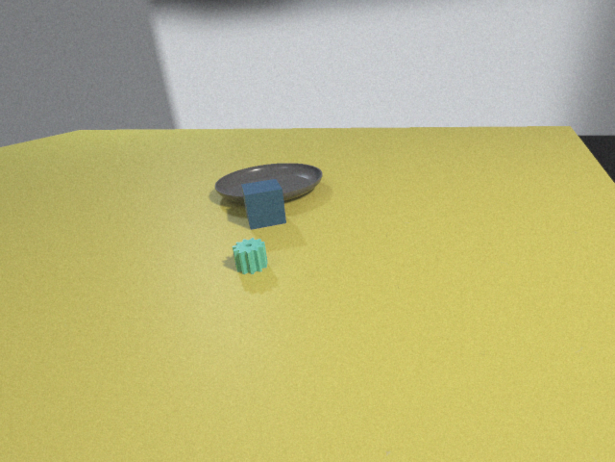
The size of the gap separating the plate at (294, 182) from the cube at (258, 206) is 0.005 m.
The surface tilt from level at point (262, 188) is 2°.
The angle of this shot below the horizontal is 25°.
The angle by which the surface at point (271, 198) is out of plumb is 0°.
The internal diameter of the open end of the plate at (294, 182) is 0.146 m.
